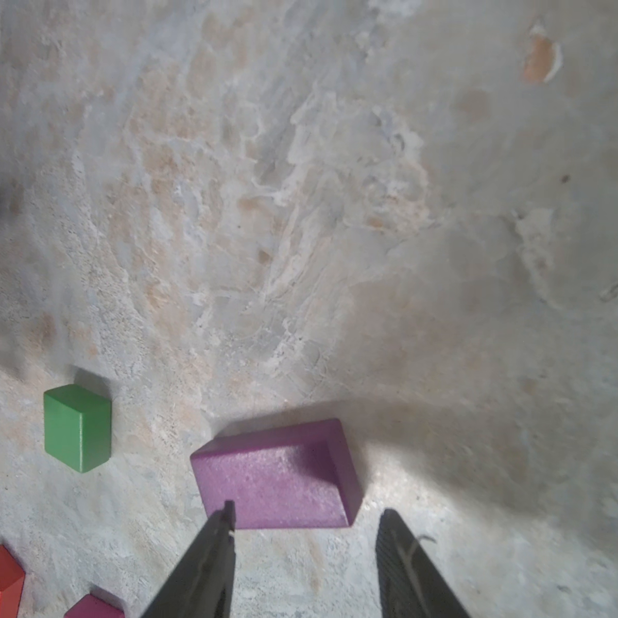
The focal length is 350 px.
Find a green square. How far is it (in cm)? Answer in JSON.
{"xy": [74, 410], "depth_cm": 16.2}
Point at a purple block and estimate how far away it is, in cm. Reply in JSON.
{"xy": [284, 470], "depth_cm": 11.4}
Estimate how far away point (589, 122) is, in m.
0.083
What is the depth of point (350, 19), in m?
0.102
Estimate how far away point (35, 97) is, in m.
0.162
